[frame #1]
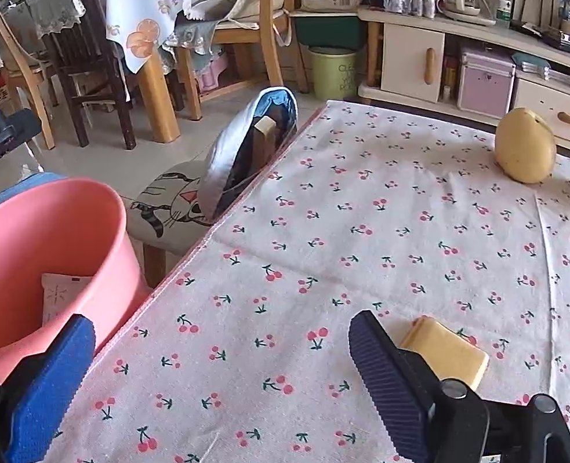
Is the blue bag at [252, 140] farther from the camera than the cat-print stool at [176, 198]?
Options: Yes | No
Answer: No
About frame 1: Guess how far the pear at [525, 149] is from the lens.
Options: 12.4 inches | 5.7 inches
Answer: 12.4 inches
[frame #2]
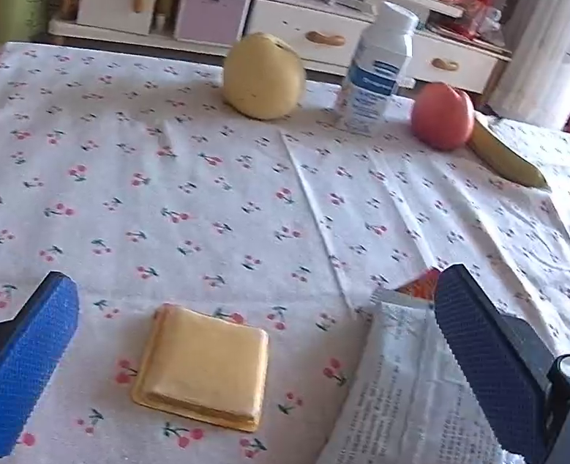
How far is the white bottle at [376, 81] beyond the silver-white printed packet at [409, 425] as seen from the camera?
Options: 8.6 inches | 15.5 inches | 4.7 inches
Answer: 8.6 inches
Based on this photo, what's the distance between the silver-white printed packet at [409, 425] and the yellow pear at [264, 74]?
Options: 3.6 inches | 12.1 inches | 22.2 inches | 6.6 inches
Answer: 12.1 inches
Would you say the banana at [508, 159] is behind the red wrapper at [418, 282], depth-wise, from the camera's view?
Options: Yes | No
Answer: Yes
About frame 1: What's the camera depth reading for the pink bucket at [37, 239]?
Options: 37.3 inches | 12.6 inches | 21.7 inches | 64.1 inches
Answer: 12.6 inches
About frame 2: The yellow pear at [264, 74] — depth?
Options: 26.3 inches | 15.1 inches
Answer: 15.1 inches
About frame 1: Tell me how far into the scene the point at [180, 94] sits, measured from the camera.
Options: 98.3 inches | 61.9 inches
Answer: 61.9 inches
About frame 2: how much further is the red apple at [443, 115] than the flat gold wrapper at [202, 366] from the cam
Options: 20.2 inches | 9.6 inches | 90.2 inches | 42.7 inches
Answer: 9.6 inches
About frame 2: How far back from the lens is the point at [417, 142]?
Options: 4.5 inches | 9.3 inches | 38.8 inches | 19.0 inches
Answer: 19.0 inches
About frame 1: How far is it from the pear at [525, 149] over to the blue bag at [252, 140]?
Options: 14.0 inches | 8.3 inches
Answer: 14.0 inches
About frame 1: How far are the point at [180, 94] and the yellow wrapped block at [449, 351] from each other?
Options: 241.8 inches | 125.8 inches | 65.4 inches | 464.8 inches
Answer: 65.4 inches
